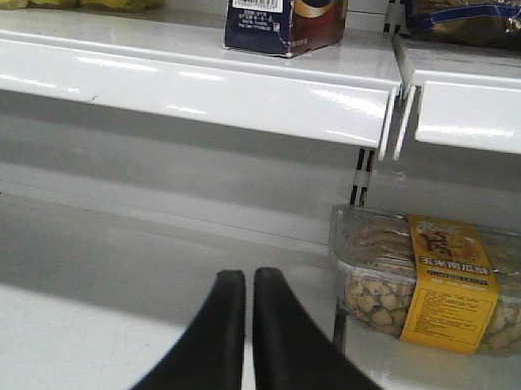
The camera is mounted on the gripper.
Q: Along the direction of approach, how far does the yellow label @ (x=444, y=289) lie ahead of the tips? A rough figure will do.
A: roughly 30 cm
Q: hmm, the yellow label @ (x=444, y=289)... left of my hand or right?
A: right
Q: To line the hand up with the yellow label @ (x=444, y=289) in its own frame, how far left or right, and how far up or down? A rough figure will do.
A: right by 19 cm; down by 19 cm
